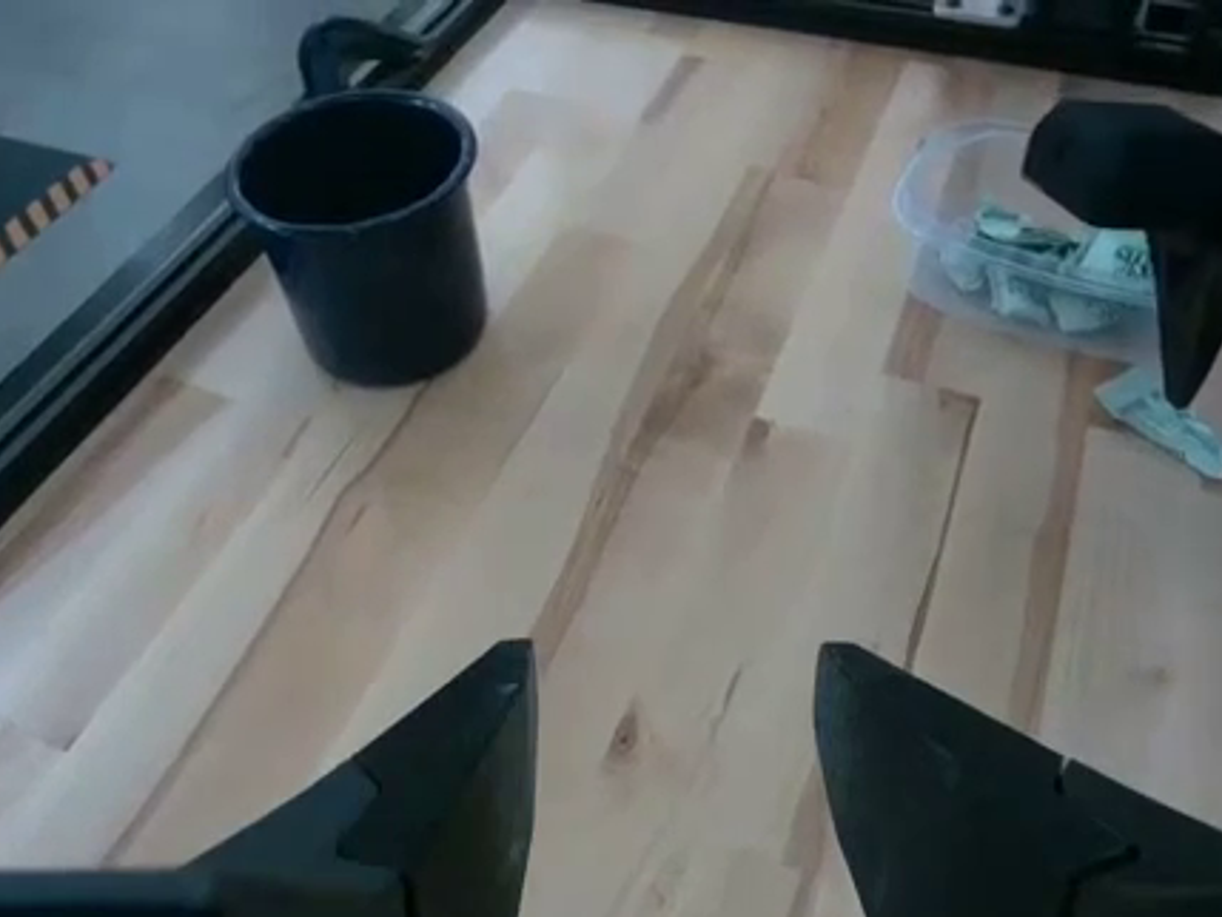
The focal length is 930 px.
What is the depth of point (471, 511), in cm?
37.4
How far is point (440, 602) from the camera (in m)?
0.349
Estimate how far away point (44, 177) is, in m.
2.020
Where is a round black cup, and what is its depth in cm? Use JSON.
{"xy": [360, 232], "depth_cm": 34.9}
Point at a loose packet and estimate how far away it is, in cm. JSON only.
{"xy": [1166, 422], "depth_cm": 37.3}
